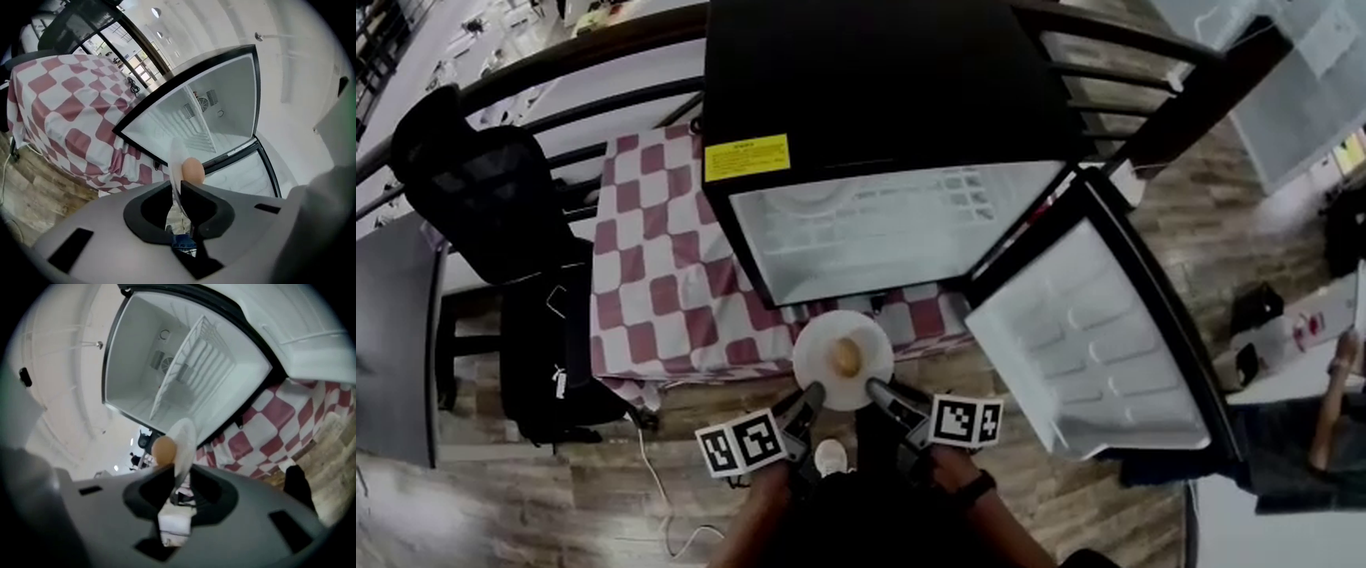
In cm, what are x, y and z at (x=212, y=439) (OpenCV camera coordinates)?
(12.8, 5.8, 31.3)

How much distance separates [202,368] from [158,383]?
23.0 centimetres

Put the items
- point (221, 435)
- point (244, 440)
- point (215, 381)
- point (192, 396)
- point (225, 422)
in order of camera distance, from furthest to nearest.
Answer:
point (192, 396)
point (215, 381)
point (221, 435)
point (225, 422)
point (244, 440)

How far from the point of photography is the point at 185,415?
45.2 centimetres

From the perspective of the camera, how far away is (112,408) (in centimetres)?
28.3

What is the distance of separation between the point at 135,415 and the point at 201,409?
0.331m

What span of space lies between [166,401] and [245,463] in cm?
45.2

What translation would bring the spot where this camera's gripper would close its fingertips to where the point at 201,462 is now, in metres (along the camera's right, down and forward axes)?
(0.101, 0.111, 0.224)

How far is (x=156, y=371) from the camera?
36.9cm

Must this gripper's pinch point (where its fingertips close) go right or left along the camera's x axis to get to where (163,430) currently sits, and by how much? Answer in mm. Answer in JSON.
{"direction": "left", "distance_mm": 55}

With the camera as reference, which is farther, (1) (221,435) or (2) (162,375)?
(2) (162,375)

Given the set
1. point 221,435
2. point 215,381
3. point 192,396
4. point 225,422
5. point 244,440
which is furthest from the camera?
point 192,396

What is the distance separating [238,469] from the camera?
249 millimetres

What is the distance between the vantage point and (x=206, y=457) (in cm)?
31.4

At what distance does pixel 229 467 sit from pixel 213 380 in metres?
0.377

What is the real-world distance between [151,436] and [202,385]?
810mm

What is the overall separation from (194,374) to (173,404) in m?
0.196

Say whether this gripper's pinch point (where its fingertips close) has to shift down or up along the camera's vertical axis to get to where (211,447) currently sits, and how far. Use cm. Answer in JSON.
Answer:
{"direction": "down", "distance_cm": 4.2}

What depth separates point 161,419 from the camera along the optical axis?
343 millimetres

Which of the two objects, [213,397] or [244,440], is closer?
[244,440]

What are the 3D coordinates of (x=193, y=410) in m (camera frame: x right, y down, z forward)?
(0.083, -0.082, 0.476)

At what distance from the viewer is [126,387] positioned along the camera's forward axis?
0.326 meters

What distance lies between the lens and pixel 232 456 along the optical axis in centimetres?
21.4

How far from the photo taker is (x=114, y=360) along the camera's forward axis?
189 millimetres

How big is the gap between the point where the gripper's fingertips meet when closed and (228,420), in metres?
0.228

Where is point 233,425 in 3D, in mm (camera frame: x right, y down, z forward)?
(189, 3, 262)

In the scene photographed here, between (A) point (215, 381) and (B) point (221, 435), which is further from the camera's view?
(A) point (215, 381)
